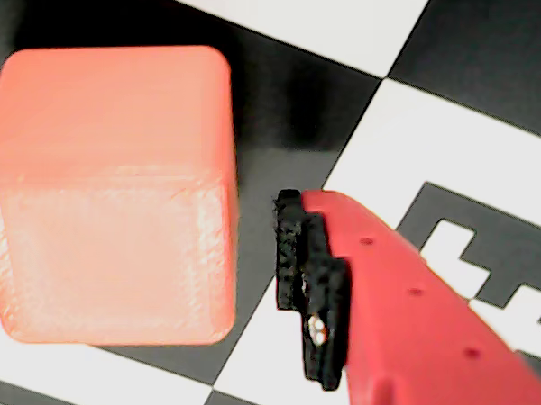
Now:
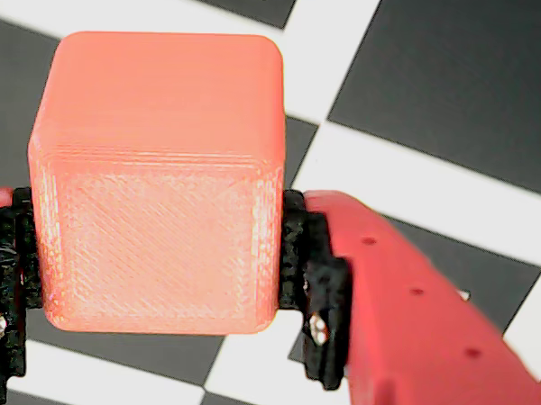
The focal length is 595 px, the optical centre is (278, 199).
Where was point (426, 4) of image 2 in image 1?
out of view
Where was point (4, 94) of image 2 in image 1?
out of view
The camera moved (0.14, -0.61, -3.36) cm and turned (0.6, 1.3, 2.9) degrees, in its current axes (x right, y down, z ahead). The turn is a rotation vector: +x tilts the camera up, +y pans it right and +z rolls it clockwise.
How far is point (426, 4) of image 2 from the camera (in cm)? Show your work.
In image 1: out of view, so can't triangulate
Estimated depth ~ 18.7 cm
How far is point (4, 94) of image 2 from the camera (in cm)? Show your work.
In image 1: out of view, so can't triangulate
Estimated depth ~ 19.1 cm
